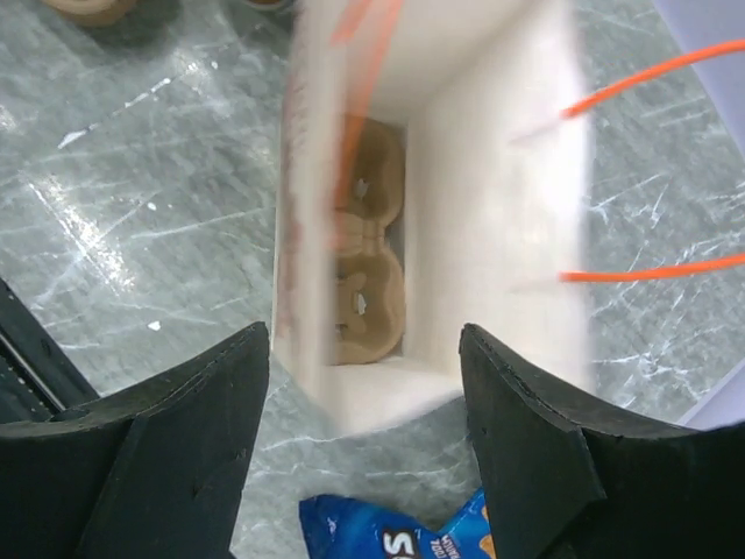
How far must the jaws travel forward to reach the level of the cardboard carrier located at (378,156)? 27.3 centimetres
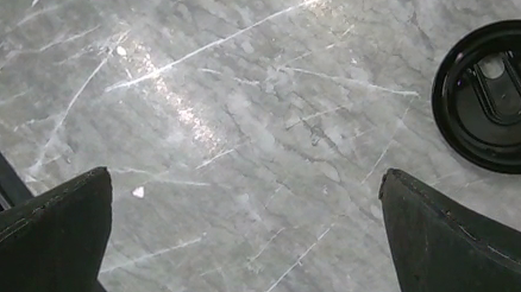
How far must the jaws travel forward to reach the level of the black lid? 11.7 centimetres
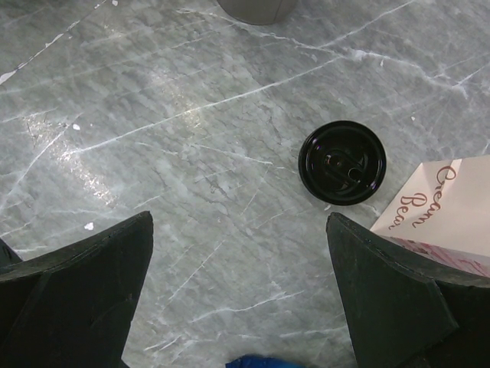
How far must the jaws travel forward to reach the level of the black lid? 15.5 centimetres
